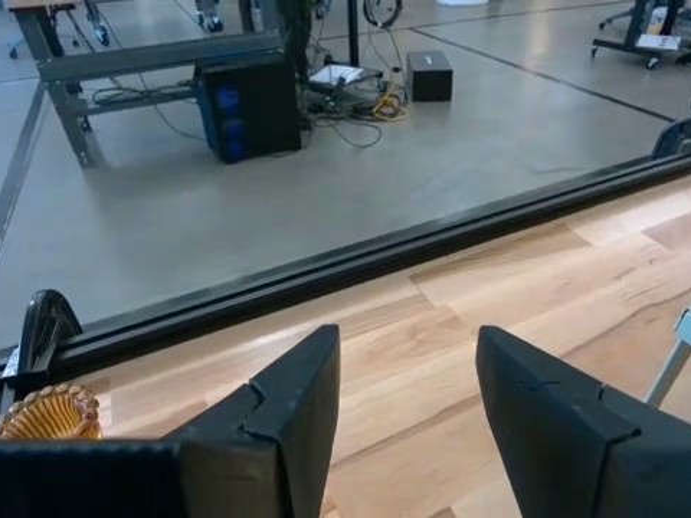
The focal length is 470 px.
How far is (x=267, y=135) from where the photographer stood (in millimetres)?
2539

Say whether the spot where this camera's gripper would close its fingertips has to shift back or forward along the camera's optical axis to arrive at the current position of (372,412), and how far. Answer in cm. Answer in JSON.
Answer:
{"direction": "forward", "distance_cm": 17.9}

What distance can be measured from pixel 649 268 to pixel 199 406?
37.2cm

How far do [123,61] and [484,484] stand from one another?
2607mm

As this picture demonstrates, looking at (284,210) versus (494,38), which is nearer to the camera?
(284,210)

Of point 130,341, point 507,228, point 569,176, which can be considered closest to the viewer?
point 130,341

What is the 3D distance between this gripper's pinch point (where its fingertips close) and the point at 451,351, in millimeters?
226

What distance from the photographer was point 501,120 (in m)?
2.889

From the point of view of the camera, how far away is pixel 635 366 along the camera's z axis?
30.2 centimetres

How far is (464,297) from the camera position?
0.367 metres

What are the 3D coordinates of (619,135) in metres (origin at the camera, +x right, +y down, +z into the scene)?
(1.592, -0.715, 2.620)

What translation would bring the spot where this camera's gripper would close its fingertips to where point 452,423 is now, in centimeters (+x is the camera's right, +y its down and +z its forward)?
(4.9, 7.9, 16.8)

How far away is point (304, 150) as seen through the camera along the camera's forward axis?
2647 millimetres

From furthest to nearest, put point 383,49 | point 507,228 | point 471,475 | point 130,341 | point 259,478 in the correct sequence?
point 383,49, point 507,228, point 130,341, point 471,475, point 259,478

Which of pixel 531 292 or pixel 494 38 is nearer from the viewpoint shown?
pixel 531 292

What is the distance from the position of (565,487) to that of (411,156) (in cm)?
256.6

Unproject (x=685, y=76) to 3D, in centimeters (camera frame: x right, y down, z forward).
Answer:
(257.0, -137.6, 337.5)

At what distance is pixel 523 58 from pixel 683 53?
1171 mm

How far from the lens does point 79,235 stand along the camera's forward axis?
2063 mm

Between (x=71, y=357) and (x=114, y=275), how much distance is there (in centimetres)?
165.1

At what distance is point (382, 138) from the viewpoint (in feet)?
8.944

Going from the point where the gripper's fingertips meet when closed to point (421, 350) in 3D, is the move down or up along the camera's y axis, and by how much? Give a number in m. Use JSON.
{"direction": "down", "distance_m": 0.044}

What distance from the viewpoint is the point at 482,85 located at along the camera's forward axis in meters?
3.387

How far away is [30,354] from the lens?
0.997 feet

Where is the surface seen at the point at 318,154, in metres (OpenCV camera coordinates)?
(-0.145, -0.578, 2.605)

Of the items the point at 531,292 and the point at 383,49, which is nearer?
the point at 531,292

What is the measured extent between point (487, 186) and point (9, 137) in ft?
9.504
